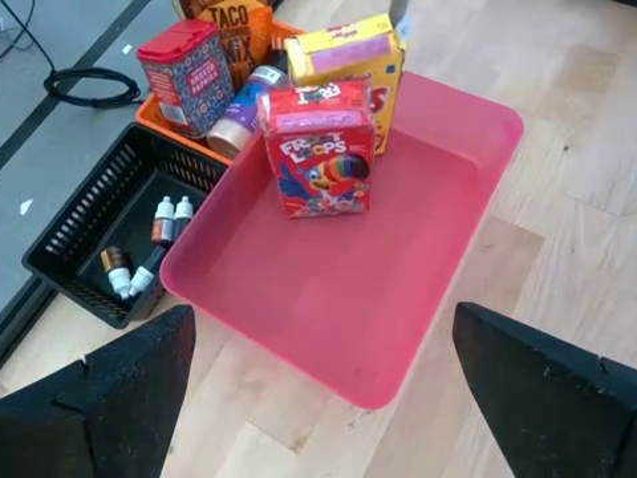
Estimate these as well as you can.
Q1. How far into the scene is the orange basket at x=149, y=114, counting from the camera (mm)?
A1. 385 mm

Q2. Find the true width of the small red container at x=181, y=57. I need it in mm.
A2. 71 mm

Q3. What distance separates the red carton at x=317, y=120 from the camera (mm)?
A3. 273 mm

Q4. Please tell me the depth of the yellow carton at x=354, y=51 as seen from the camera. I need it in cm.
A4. 29.1 cm

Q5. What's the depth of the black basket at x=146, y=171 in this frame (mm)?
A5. 413 mm

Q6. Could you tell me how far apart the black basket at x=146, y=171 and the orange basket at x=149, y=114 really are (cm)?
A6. 5.6 cm

